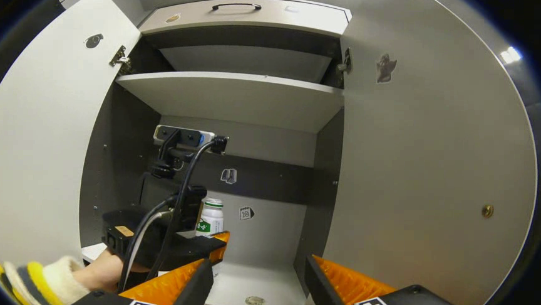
Between the cabinet near column 235, row 96 and point column 108, row 139, the distance is 0.307m.
The cabinet near column 235, row 96 is at a depth of 0.401m.
Measured from the camera, the small round disc near column 254, row 300 is 0.273m away.
A straight line from the small round disc near column 254, row 300 to point column 345, row 122 would be 0.391m long.
Comparing point column 345, row 122 with point column 263, row 103, the nearer to the camera is point column 345, row 122.
